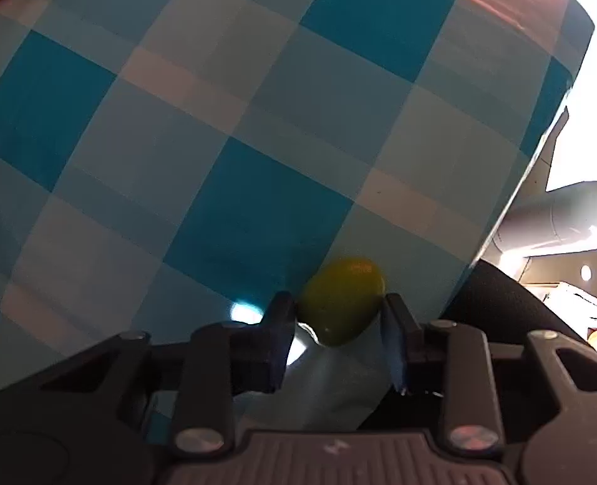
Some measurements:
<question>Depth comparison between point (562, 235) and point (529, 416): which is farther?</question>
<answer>point (562, 235)</answer>
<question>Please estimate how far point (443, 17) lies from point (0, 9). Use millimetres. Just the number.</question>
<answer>218</answer>
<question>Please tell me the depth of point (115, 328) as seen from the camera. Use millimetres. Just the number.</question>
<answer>176</answer>
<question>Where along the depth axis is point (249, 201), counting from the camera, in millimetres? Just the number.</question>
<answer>181</answer>
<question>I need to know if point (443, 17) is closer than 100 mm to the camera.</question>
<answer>No</answer>
